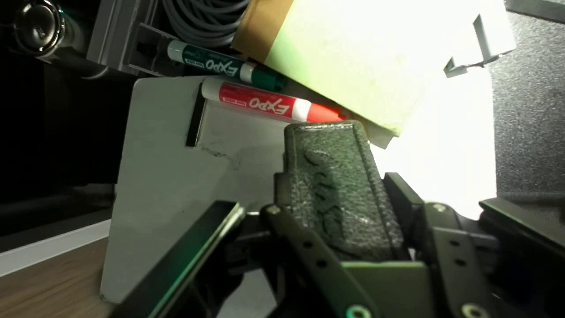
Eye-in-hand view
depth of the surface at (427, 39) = 202 mm
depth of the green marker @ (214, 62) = 275 mm
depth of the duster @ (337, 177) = 166 mm
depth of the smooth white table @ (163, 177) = 284 mm
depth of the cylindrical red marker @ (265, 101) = 252 mm
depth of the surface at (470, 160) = 221 mm
